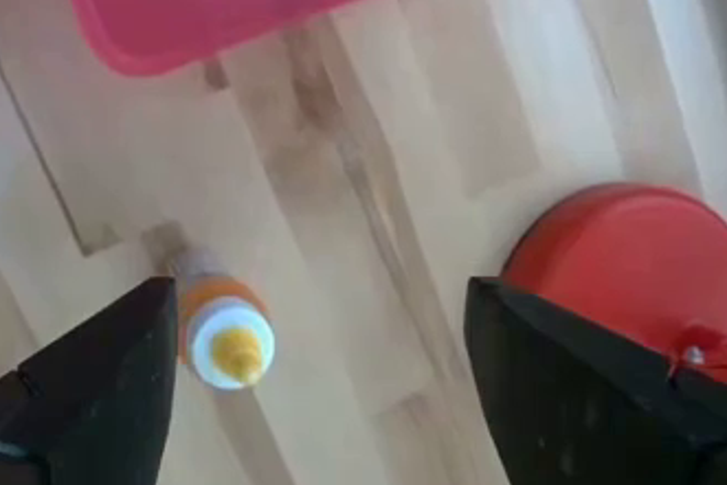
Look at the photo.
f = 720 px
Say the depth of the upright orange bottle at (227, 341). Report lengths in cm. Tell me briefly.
About 22.3 cm.

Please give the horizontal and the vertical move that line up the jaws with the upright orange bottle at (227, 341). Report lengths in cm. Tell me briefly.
It needs 2.4 cm to the left and 6.4 cm down.

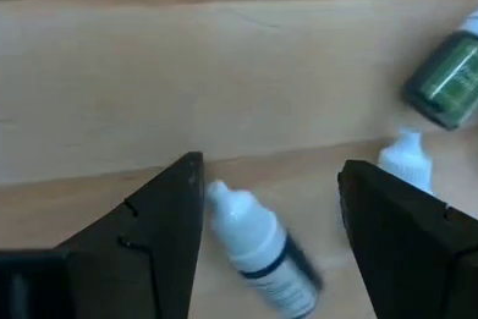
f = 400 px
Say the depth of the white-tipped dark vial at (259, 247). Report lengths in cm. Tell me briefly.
About 10.9 cm.

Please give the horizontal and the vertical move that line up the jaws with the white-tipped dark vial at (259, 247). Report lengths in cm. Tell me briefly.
It needs 0.5 cm to the left and 1.9 cm down.

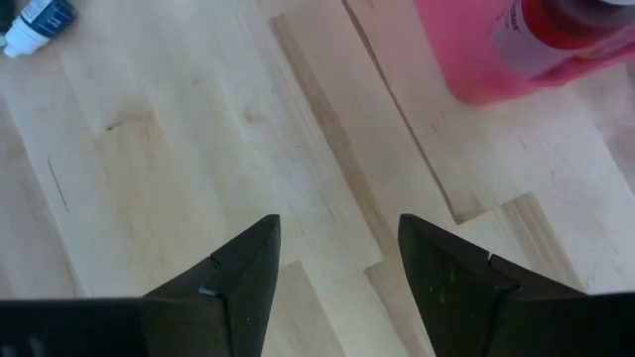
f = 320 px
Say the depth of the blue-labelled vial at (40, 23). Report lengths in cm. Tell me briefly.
About 19.4 cm.

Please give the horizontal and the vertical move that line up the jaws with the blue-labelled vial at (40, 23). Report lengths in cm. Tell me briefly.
It needs 17.8 cm to the left and 7.6 cm up.

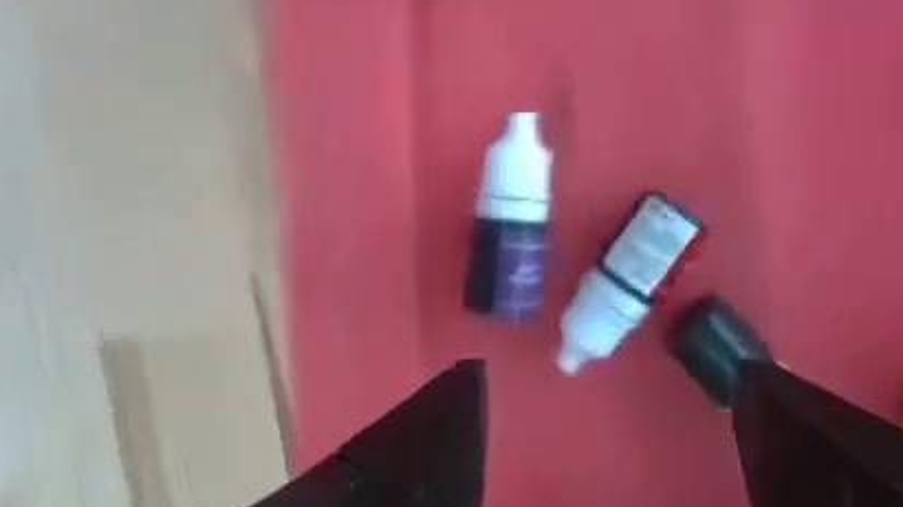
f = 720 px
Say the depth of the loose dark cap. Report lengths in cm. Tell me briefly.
About 18.1 cm.

